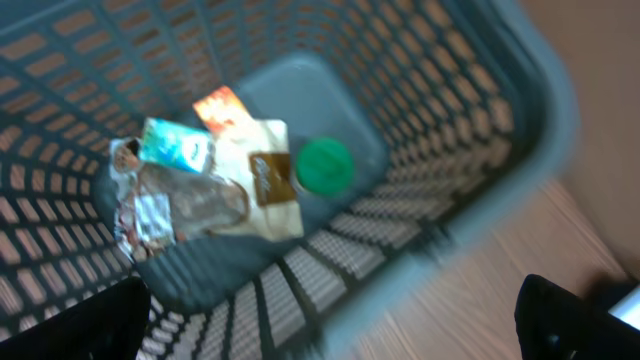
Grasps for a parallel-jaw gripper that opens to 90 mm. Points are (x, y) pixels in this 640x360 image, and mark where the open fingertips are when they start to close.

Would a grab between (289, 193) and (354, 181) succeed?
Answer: Yes

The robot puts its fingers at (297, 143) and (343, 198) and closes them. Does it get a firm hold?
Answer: Yes

